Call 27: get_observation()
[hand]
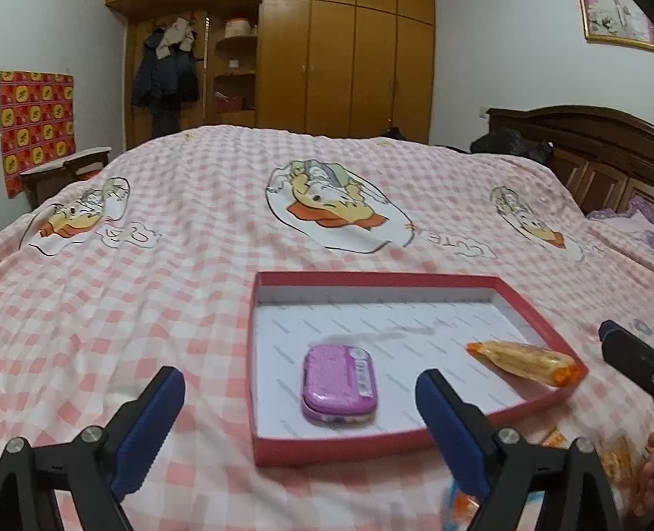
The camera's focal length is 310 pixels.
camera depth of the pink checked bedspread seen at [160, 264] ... 32 centimetres
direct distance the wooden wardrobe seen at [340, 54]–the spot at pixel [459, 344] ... 272 centimetres
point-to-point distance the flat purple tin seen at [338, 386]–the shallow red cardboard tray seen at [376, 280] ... 14 centimetres
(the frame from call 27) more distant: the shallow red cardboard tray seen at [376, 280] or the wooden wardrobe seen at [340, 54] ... the wooden wardrobe
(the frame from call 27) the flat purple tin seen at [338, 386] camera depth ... 18 centimetres
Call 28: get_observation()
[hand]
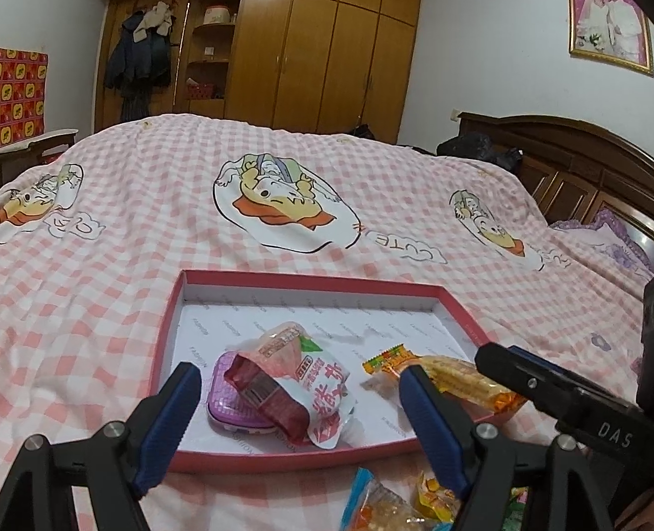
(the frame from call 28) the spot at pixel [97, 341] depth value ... 18 centimetres
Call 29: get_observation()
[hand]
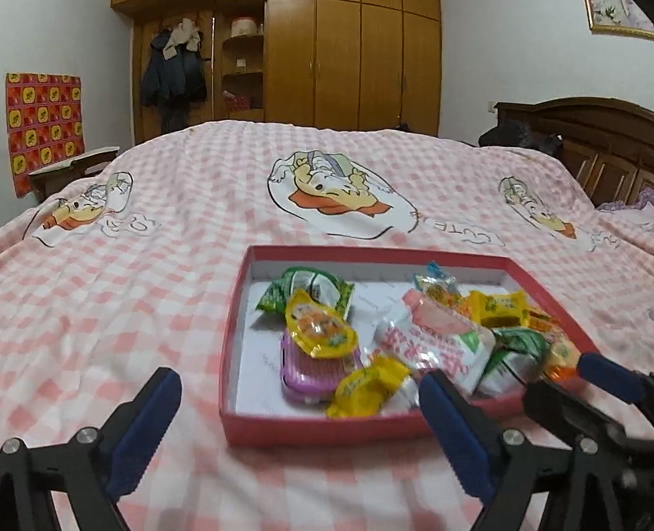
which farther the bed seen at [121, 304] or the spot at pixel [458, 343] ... the bed seen at [121, 304]
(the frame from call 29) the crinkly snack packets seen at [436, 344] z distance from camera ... 18 centimetres
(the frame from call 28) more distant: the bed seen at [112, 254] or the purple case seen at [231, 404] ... the bed
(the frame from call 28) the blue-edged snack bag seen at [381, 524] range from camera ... 12 centimetres
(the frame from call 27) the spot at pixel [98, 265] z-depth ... 31 centimetres
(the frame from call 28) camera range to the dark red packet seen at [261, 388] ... 15 centimetres
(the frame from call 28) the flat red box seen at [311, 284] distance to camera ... 30 centimetres
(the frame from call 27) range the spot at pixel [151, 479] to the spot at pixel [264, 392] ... 9 centimetres
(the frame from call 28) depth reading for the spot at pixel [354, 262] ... 40 centimetres
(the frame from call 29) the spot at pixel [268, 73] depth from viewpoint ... 217 centimetres
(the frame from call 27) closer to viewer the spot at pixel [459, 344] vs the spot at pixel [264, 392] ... the spot at pixel [264, 392]
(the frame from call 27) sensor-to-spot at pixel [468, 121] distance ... 211 centimetres
